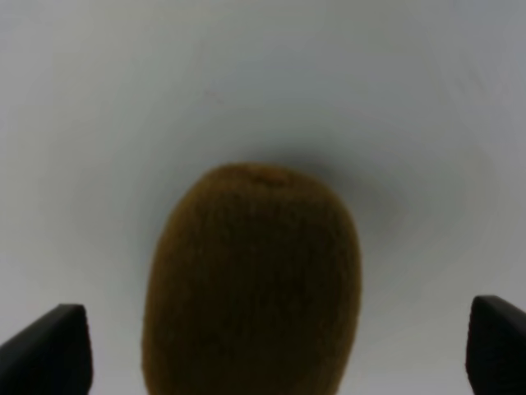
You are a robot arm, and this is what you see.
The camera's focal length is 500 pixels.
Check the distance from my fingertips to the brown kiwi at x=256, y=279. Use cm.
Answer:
1.3 centimeters.
